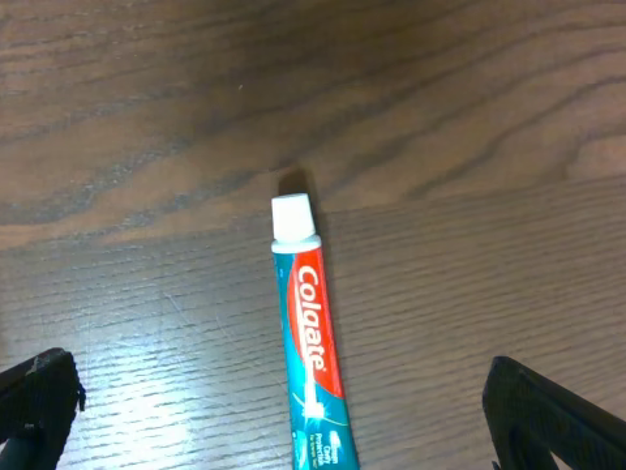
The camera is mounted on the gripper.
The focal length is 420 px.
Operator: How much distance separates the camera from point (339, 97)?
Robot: roughly 0.193 metres
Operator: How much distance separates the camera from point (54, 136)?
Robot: roughly 0.177 metres
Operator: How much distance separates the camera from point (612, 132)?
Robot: roughly 0.212 metres
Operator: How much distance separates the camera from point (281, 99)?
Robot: roughly 0.189 metres
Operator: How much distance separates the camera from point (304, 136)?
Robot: roughly 0.192 metres
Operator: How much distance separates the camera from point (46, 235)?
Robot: roughly 0.181 metres
